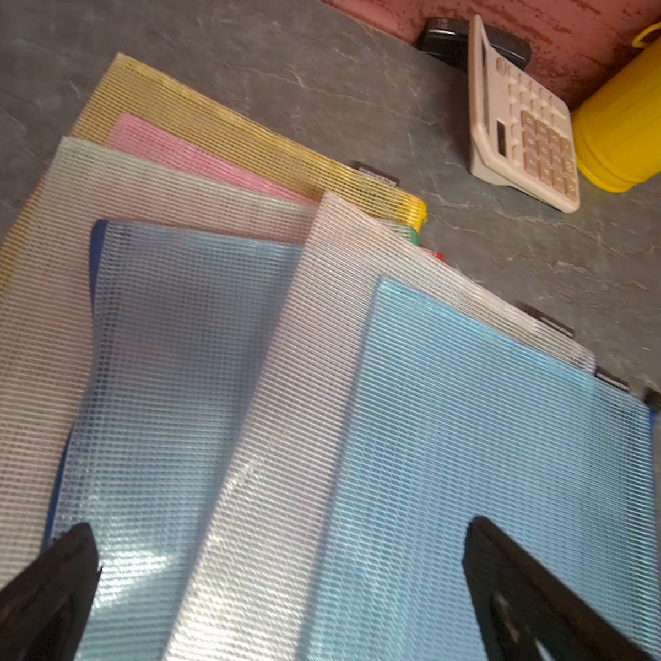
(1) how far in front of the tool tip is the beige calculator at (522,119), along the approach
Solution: Roughly 29.9 cm.
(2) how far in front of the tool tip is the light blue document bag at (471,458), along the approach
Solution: Roughly 11.6 cm.
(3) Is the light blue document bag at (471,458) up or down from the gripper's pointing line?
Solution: In the end effector's frame, the vertical direction toward the light blue document bag at (471,458) is down.
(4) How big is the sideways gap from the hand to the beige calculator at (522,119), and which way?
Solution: Just about 20.9 cm to the right.
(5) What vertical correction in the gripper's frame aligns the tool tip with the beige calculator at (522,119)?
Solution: The gripper's vertical error to the beige calculator at (522,119), expressed in its own frame, is 9.4 cm up.
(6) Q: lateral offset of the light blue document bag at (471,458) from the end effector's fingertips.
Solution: 12.3 cm to the right to line up with the light blue document bag at (471,458).
